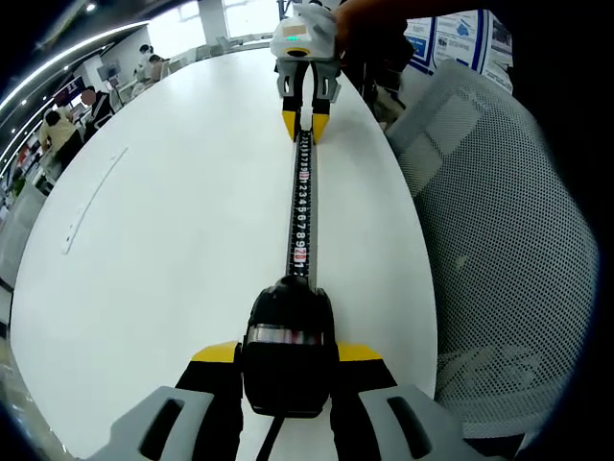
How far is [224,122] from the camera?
0.336 meters

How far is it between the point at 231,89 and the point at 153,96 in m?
0.607

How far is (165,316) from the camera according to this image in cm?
16.8

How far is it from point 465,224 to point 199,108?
0.597 metres

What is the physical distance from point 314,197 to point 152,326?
0.230 metres

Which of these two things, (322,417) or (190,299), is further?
(190,299)

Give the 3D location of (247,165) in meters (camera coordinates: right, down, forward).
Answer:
(-0.067, -0.107, 0.262)

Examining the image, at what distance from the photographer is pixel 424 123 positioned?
0.748ft

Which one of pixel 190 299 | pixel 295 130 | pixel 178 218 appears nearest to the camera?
pixel 190 299

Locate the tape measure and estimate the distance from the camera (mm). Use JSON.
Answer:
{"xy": [290, 346], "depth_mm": 79}

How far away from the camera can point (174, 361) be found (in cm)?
14.6

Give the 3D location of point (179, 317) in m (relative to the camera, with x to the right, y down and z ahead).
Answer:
(-0.114, 0.073, 0.168)

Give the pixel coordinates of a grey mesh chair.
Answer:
(499, 240)

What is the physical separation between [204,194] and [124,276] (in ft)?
0.505

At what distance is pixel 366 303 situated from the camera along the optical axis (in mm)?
172

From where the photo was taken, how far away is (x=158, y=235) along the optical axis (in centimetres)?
21.4

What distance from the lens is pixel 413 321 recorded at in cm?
15.9

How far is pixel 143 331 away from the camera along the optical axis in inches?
6.23

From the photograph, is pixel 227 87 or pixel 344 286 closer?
pixel 344 286

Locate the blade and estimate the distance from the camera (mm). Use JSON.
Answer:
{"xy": [301, 206], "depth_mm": 218}
